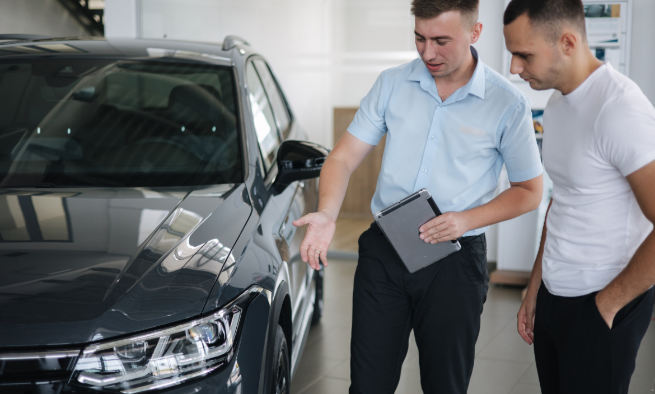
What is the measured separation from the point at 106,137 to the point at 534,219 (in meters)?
3.05

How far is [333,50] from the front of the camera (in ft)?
17.2

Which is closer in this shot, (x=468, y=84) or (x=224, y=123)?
(x=468, y=84)

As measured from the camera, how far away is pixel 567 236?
4.30ft

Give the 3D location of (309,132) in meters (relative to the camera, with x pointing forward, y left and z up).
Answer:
(5.43, 0.17, 0.59)

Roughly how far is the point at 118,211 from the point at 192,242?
11.9 inches

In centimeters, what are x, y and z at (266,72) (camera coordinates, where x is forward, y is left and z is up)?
(309, 32, 65)

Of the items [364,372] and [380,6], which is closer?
[364,372]

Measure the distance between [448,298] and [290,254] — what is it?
627mm

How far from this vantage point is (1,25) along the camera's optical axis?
6562 millimetres

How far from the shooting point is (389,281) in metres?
1.66

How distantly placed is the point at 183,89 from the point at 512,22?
149 centimetres

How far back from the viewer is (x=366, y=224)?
239 inches

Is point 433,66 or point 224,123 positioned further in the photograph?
point 224,123

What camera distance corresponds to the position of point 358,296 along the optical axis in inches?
67.5

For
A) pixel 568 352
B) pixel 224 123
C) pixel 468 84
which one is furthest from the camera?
pixel 224 123

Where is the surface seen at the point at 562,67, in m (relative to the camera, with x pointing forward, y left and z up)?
(1.25, -0.50, 0.27)

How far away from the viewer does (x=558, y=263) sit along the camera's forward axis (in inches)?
52.9

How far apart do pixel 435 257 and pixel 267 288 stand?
0.47m

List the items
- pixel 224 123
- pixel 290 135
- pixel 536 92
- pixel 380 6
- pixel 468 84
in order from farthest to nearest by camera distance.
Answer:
pixel 380 6, pixel 536 92, pixel 290 135, pixel 224 123, pixel 468 84

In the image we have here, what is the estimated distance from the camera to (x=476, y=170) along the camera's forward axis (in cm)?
163

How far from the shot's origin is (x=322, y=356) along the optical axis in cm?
300

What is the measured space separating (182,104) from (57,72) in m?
0.49
